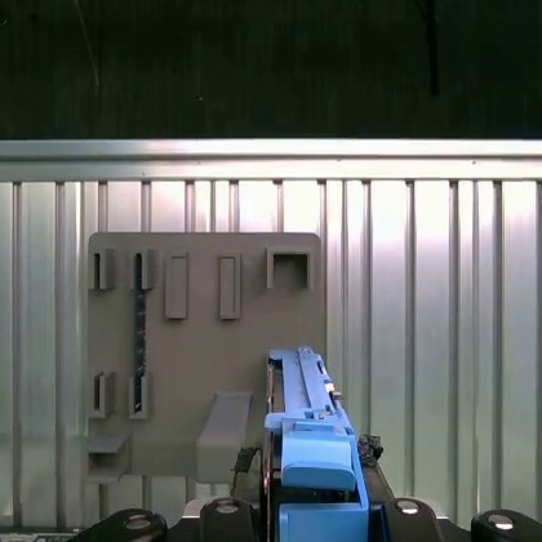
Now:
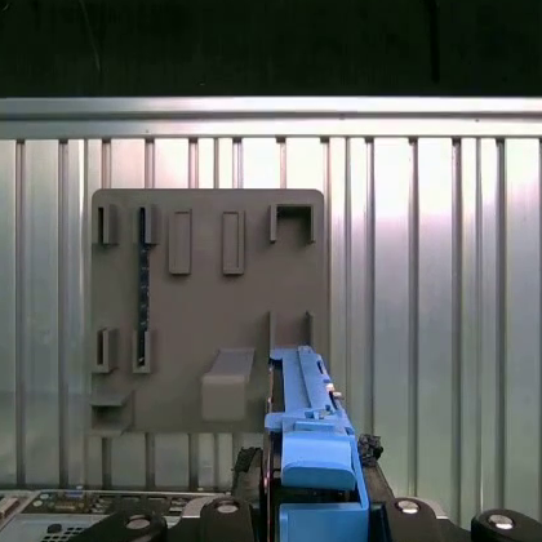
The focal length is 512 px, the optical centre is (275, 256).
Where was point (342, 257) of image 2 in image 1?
[339, 299]
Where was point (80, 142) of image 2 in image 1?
[77, 184]
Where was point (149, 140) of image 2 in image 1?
[145, 182]
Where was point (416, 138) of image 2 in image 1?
[413, 181]
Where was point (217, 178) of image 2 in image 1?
[213, 221]
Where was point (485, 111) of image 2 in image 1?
[482, 154]
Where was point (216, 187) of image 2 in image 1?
[212, 231]
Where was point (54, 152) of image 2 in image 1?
[51, 194]
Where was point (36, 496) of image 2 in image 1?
[33, 540]
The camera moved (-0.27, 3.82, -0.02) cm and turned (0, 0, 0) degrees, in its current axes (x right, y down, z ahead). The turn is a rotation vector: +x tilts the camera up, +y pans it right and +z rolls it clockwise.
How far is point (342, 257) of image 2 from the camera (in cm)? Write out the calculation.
Match in image 1: (339, 299)
Lens distortion: small
With the camera's turn undone = (339, 299) rotated by (0, 0, 0) degrees = (339, 299)
Shift in y = 299 − 257 = 42 px
Pixels from centre = 299 − 256 = 43 px
Depth = (focal length × move down − pixels from centre × move ahead) ÷ shift = (512 × 3.82 − 43 × (-0.02)) ÷ 42 = (1955.84 − (-0.86)) ÷ 42 = 1956.7 ÷ 42 = 46.6 cm
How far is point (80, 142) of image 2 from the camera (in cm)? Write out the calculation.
Match in image 1: (77, 184)
Lens distortion: small
With the camera's turn undone = (77, 184) rotated by (0, 0, 0) degrees = (77, 184)
Shift in y = 184 − 142 = 42 px
Pixels from centre = 184 − 256 = -72 px
Depth = (focal length × move down − pixels from centre × move ahead) ÷ shift = (512 × 3.82 − (-72) × (-0.02)) ÷ 42 = (1955.84 − 1.44) ÷ 42 = 1954.4 ÷ 42 = 46.5 cm
